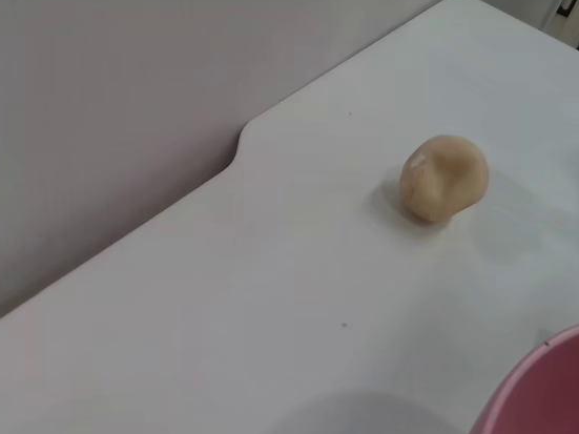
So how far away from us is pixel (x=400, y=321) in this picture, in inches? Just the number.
15.3
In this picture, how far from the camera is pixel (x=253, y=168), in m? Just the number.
0.461
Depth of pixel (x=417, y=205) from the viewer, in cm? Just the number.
44.1
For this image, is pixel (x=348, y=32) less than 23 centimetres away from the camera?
no
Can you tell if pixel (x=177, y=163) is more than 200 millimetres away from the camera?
yes
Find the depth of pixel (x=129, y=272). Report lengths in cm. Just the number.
37.8
